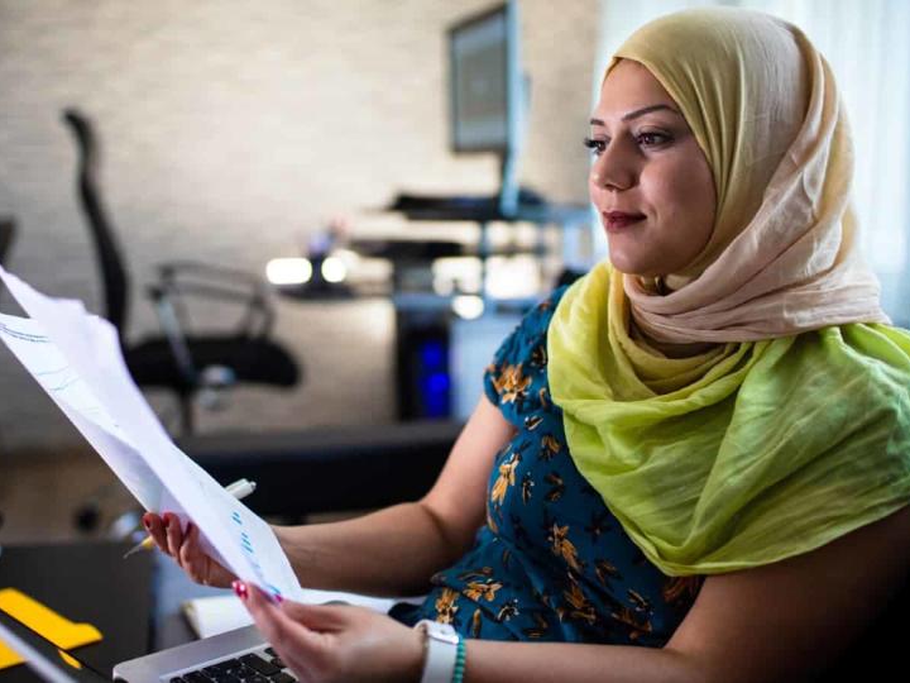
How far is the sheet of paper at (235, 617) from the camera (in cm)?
122.9
